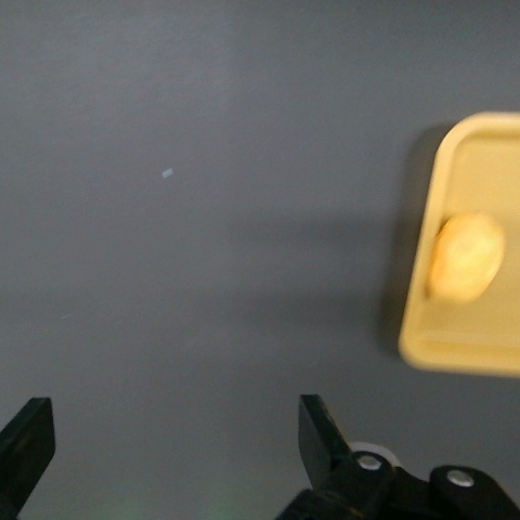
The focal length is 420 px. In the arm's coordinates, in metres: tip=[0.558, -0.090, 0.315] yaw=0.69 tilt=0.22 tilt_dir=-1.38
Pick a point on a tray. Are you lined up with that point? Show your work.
Tray: at (493, 352)
Spot straight below the gripper: (225, 240)
Gap right in the image ≈ 0.299 m
Gap up in the image ≈ -0.123 m
Image right, in the arm's axes = (cos(yaw), sin(yaw)) = (cos(0.69), sin(0.69)) = (0.771, 0.637)
Image up, in the arm's axes = (-sin(yaw), cos(yaw)) = (-0.637, 0.771)
Move = gap right × image right + gap up × image up = 0.299 × (0.771, 0.637) + (-0.123) × (-0.637, 0.771) = (0.309, 0.096) m
Target = tip + move = (0.558, -0.090) + (0.309, 0.096) = (0.867, 0.006) m
Length of the move = √(0.309² + 0.096²) = 0.324 m
Lined up (within 0.02 m)? 0.324 ≥ 0.02, so no
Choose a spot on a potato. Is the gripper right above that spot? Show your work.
Potato: at (467, 255)
Spot straight below the gripper: (225, 240)
Gap right in the image ≈ 0.236 m
Gap up in the image ≈ -0.002 m
Image right, in the arm's axes = (cos(yaw), sin(yaw)) = (cos(0.69), sin(0.69)) = (0.771, 0.637)
Image up, in the arm's axes = (-sin(yaw), cos(yaw)) = (-0.637, 0.771)
Move = gap right × image right + gap up × image up = 0.236 × (0.771, 0.637) + (-0.002) × (-0.637, 0.771) = (0.183, 0.149) m
Target = tip + move = (0.558, -0.090) + (0.183, 0.149) = (0.741, 0.059) m
Length of the move = √(0.183² + 0.149²) = 0.236 m
Lined up (within 0.02 m)? 0.236 ≥ 0.02, so no
